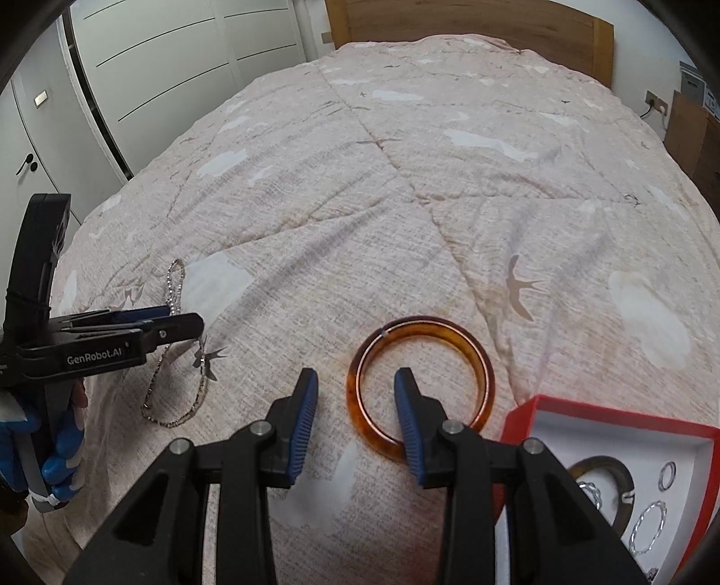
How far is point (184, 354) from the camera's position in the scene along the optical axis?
0.160 m

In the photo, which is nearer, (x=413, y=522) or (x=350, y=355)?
(x=413, y=522)

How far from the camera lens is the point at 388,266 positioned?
0.579ft

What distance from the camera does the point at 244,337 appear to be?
0.161 m

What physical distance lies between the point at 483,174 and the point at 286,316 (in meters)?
0.223

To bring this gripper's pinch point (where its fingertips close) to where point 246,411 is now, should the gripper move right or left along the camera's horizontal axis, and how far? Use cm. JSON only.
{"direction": "left", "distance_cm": 6.2}

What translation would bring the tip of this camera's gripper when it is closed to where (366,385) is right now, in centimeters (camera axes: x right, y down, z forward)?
(0.4, 0.5, 0.8)

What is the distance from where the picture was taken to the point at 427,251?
17.9 cm

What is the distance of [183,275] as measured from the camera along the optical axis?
210 millimetres

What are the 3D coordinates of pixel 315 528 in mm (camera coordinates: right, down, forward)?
(-20, 108, 99)

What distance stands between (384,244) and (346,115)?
323mm

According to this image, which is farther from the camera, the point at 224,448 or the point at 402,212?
the point at 402,212

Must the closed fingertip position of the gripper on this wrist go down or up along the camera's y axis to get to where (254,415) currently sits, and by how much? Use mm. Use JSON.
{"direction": "down", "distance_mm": 24}

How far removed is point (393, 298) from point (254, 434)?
0.114 metres

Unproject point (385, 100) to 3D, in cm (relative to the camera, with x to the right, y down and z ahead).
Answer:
(5.4, -37.9, 41.1)

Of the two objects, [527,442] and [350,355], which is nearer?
[527,442]

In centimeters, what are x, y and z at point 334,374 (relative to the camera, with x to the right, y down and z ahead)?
(-1.2, 3.7, 14.2)

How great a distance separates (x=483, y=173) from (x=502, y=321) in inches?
6.68

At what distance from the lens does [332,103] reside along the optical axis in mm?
432

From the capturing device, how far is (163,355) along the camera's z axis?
0.534 ft

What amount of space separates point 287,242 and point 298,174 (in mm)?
109

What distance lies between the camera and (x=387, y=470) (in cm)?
11.2

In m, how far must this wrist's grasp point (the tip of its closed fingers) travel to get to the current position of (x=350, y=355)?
0.020

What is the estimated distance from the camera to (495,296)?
0.152m

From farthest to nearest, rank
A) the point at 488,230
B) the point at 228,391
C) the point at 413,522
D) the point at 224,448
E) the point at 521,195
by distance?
the point at 521,195 → the point at 488,230 → the point at 228,391 → the point at 413,522 → the point at 224,448

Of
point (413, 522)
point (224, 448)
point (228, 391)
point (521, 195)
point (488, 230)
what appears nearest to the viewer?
point (224, 448)

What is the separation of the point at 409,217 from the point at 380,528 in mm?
201
